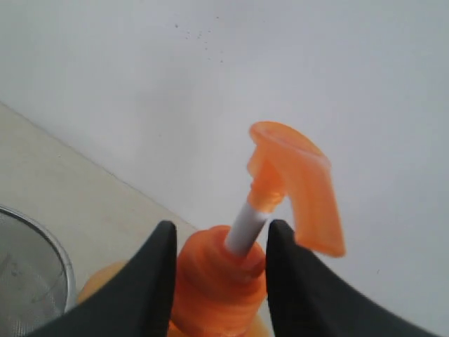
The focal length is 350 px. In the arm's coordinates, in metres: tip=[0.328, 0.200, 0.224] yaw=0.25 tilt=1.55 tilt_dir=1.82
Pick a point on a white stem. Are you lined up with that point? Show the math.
White stem: at (246, 228)
Going straight down, the gripper lands at: (221, 246)
Gap right in the picture ≈ 0.005 m
Gap up in the picture ≈ 0.000 m
Picture right, in the arm's axes = (cos(yaw), sin(yaw)) = (cos(0.25), sin(0.25)) = (0.969, 0.247)
Picture up, in the arm's axes = (-sin(yaw), cos(yaw)) = (-0.247, 0.969)
Move = gap right × picture right + gap up × picture up = 0.005 × (0.969, 0.247) + 0.000 × (-0.247, 0.969) = (0.005, 0.001) m
Goal = tip + move = (0.328, 0.200) + (0.005, 0.001) = (0.333, 0.201) m
Distance to move = √(0.005² + 0.001²) = 0.005 m
Lined up (within 0.02 m)? 0.005 < 0.02, so yes
